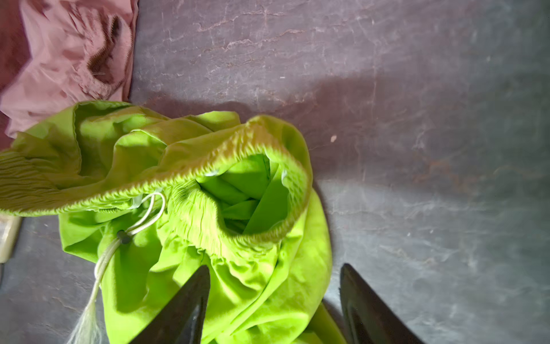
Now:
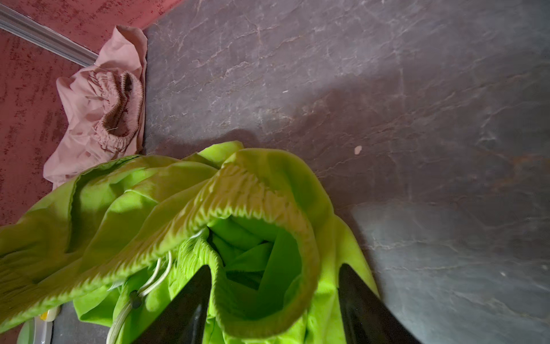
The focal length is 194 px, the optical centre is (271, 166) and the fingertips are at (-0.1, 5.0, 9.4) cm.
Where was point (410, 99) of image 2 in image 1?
[377, 107]
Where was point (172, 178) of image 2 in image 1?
[176, 129]
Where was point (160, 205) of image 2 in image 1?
[172, 146]
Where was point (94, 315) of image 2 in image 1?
[78, 248]
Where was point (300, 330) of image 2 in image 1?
[273, 258]
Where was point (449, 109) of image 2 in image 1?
[401, 121]
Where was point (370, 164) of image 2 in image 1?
[340, 151]
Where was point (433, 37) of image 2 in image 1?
[401, 64]
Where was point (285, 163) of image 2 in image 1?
[291, 135]
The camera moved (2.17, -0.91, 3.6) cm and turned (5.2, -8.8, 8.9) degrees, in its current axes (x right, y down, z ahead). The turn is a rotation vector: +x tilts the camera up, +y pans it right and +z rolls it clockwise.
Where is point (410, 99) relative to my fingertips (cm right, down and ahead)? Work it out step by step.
In image 1: (377, 107)
Lens distortion: small
Without the rotation = (377, 107) rotated by (-5.2, 8.8, -8.9) degrees = (405, 102)
Disparity in x = 405 - 410 = -5 px, too small to triangulate
Estimated depth: about 15.5 cm
Right of the camera: about 11.1 cm
Down from the camera: about -5.1 cm
From the fingertips = (right, down, depth) - fingertips = (11.1, -5.1, 15.5) - (-0.1, 5.0, 9.4) = (11.2, -10.1, 6.1) cm
Is that point where the fingertips would close? no
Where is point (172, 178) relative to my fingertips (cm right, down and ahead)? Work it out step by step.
In image 1: (176, 129)
Lens distortion: small
Without the rotation = (176, 129) rotated by (-5.2, 8.8, -8.9) degrees = (208, 160)
Disparity in x = 208 - 172 = 36 px
Pixels from centre = 208 - 271 = -63 px
Depth = (focal length * move right - pixels from centre * move ahead) / disparity = (194 * 2.17 - (-63) * 3.6) / 36 = (420.98 - (-226.8)) / 36 = 647.78 / 36 = 18.0 cm
Right of the camera = (x - centre x) * depth / focal length = (172 - 271) * 18.0 / 194 = -9.2 cm
Down from the camera = (y - centre y) * depth / focal length = (178 - 166) * 18.0 / 194 = 1.1 cm
From the fingertips = (right, down, depth) - fingertips = (-9.2, 1.1, 18.0) - (-0.1, 5.0, 9.4) = (-9.1, -3.9, 8.6) cm
Is that point where the fingertips would close? no
